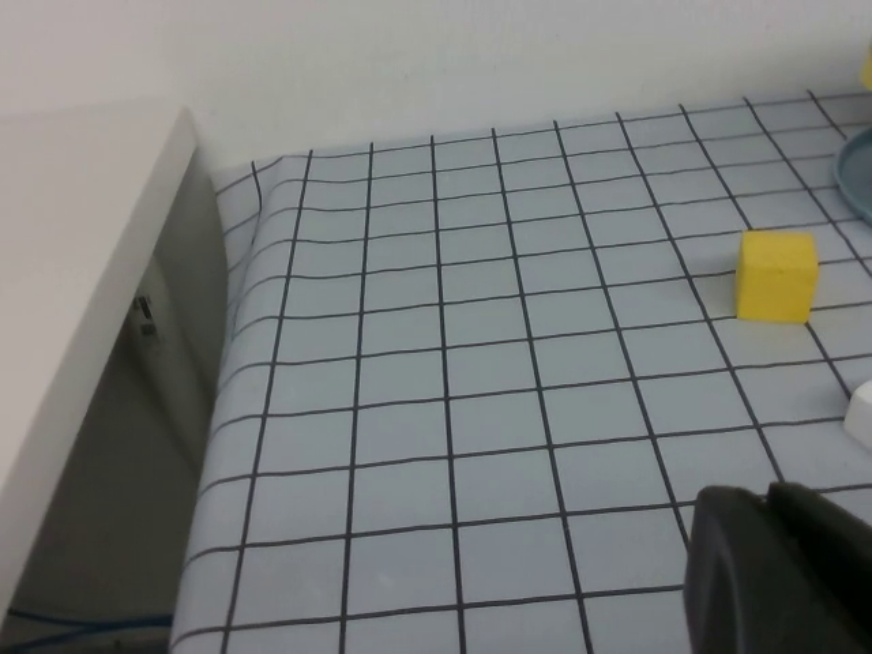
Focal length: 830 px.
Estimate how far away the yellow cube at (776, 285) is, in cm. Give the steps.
True size ≈ 5.1 cm
Edge pixels: (774, 322), (779, 231)
Size in pixels = √((779 - 774)² + (322 - 231)²) = 91 px
Distance = focal length × true size / size in pixels = 830 × 5.1 / 91 = 46.5 cm
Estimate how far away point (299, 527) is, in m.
0.40
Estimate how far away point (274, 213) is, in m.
0.63
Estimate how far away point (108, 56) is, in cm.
65.2
